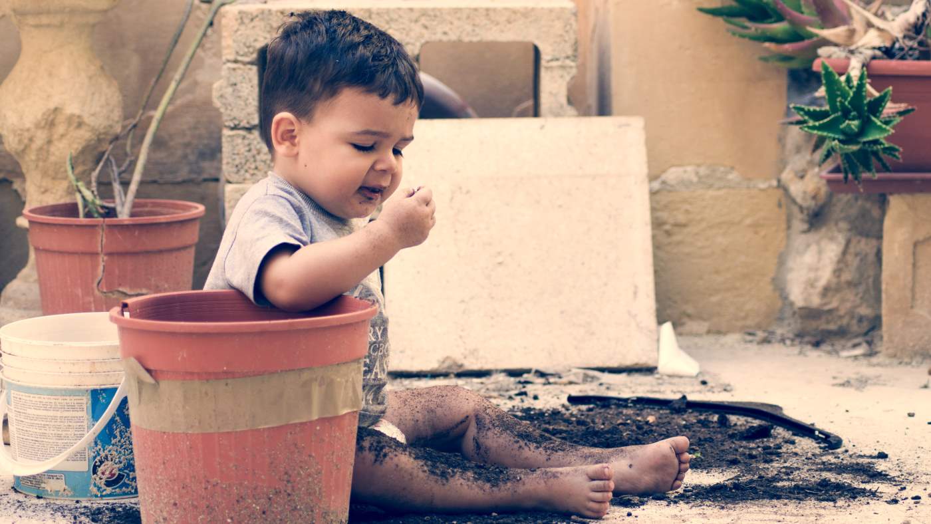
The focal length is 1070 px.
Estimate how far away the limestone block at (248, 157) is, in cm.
350.4
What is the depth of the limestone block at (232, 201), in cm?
350.2
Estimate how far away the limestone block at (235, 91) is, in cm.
351.0
